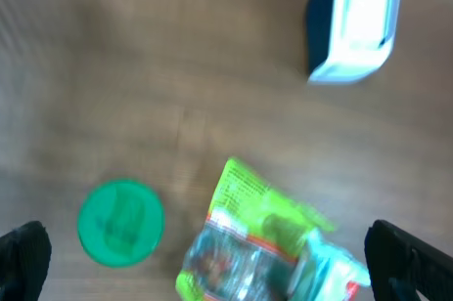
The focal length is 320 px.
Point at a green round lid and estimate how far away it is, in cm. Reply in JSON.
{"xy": [122, 214], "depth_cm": 24.5}
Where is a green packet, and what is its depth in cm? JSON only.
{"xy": [254, 218], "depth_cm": 34.8}
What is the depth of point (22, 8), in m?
0.319
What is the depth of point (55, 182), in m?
0.307
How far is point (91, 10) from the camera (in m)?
0.340
